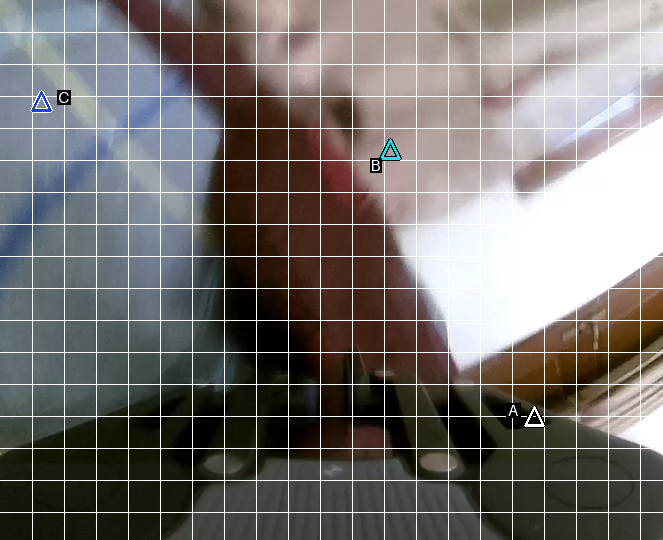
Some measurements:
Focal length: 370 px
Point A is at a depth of 7.1 cm.
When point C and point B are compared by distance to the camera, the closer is point C.
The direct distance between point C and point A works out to 26.2 cm.
